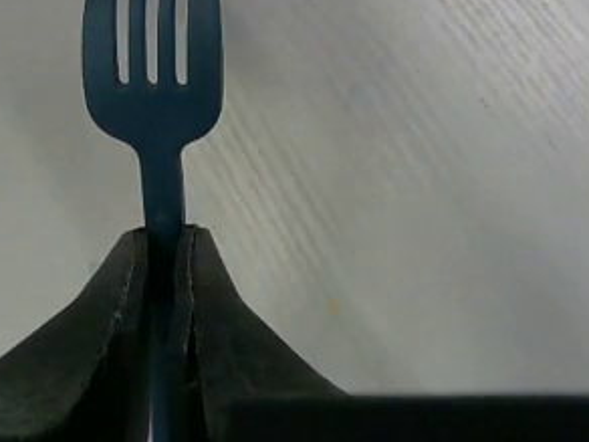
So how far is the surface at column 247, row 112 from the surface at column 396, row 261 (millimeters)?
65 millimeters
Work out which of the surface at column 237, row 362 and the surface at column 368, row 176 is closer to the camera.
the surface at column 237, row 362
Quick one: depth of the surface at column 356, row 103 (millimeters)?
244 millimeters
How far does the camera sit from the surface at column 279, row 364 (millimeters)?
86 millimeters
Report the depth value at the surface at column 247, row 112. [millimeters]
254 millimeters
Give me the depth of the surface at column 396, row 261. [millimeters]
242 millimeters
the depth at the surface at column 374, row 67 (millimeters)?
242 millimeters
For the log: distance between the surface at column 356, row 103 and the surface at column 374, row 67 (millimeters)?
12 millimeters
